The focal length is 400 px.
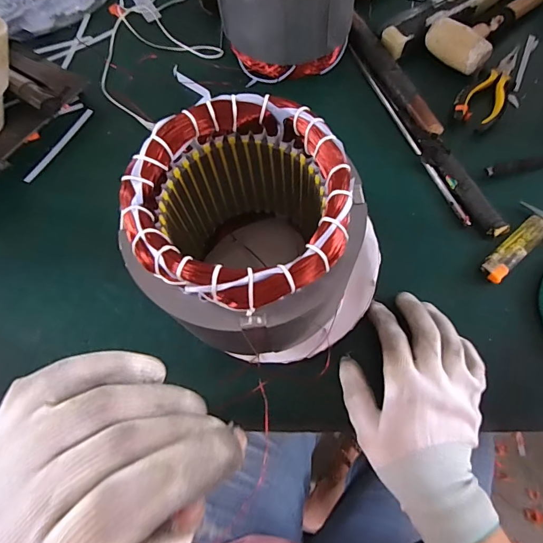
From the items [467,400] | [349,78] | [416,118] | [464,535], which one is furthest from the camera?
[349,78]

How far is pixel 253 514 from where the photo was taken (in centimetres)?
49.7

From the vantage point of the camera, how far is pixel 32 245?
436mm

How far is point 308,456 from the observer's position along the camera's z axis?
57.1cm

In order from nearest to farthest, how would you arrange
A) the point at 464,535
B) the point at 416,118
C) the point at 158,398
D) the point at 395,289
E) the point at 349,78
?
the point at 158,398 < the point at 464,535 < the point at 395,289 < the point at 416,118 < the point at 349,78

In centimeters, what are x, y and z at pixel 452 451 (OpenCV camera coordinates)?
(14.1, 13.7, 31.6)

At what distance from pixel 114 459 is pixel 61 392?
40 mm

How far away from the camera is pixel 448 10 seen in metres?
0.481

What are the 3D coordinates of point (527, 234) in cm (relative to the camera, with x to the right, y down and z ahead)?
(25.6, -3.7, 38.4)

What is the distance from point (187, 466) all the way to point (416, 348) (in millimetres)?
235

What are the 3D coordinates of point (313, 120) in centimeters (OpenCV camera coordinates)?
(2.7, -9.5, 24.4)

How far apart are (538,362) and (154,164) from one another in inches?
14.12

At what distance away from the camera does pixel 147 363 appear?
0.643 feet

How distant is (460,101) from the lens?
44.2 centimetres

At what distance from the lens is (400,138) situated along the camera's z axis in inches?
17.34

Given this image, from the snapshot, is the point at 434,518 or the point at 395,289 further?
the point at 395,289

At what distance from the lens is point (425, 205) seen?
406mm

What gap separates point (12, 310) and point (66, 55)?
12.90 inches

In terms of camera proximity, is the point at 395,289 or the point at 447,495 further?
the point at 395,289

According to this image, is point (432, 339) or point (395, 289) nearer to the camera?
point (432, 339)

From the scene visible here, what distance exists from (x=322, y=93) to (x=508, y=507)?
1.087 meters

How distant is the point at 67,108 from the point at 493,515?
57.9cm

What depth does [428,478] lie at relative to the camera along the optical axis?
0.307 m
